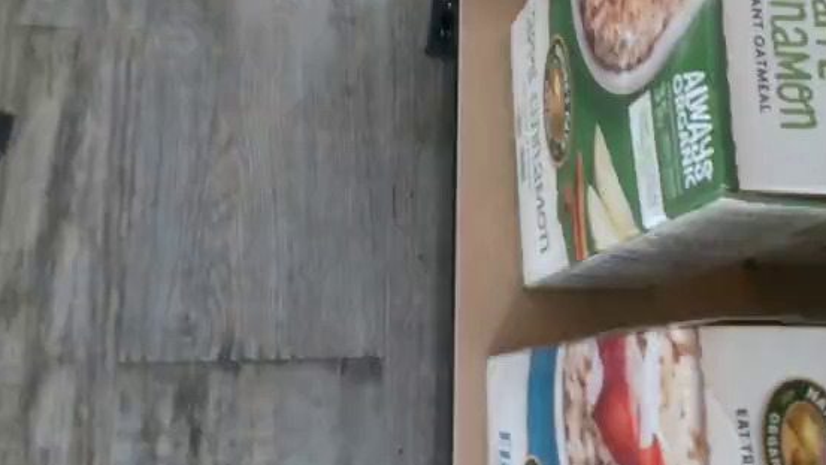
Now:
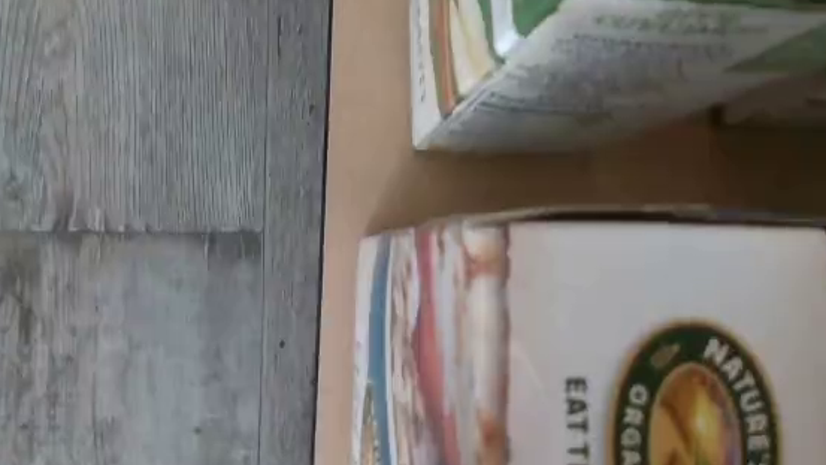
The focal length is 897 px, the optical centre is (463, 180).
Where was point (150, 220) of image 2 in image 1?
[295, 350]
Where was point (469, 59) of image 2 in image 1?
[613, 228]
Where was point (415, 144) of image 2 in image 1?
[528, 284]
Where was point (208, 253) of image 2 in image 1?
[340, 376]
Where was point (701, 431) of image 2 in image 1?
[808, 438]
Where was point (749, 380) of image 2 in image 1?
out of view
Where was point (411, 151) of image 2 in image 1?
[520, 289]
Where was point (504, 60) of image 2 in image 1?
[647, 230]
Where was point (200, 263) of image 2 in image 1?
[335, 385]
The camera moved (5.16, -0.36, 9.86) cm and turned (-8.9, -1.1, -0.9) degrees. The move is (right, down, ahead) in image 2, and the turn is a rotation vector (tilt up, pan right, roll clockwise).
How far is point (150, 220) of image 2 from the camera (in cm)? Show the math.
Match in image 1: (295, 350)
Lens distortion: small
Without the rotation = (295, 350) rotated by (8.9, 1.1, 0.9) degrees = (314, 206)
Shift in x = 314 - 150 = 164 px
Pixels from centre = 314 - 463 = -149 px
Depth = (focal length × move right - pixels from centre × move ahead) / shift = (897 × 5.16 - (-149) × 9.86) / 164 = (4628.52 - (-1469.14)) / 164 = 6097.66 / 164 = 37.2 cm
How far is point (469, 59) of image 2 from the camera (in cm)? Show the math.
Match in image 1: (613, 228)
Lens distortion: small
Without the rotation = (613, 228) rotated by (8.9, 1.1, 0.9) degrees = (632, 91)
Shift in x = 632 - 469 = 163 px
Pixels from centre = 632 - 463 = 169 px
Depth = (focal length × move right - pixels from centre × move ahead) / shift = (897 × 5.16 - 169 × 9.86) / 163 = (4628.52 - 1666.34) / 163 = 2962.18 / 163 = 18.2 cm
